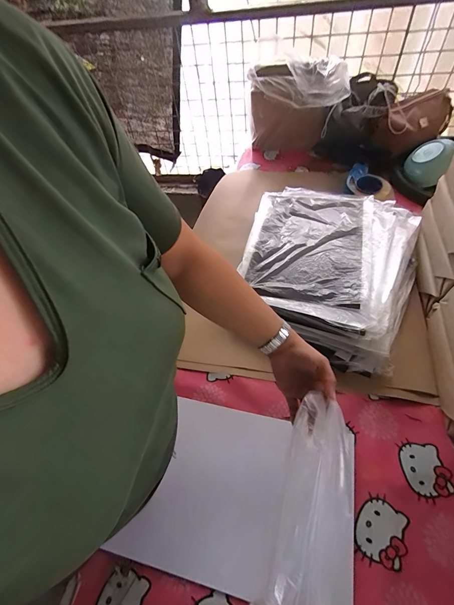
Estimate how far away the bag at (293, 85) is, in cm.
94.6
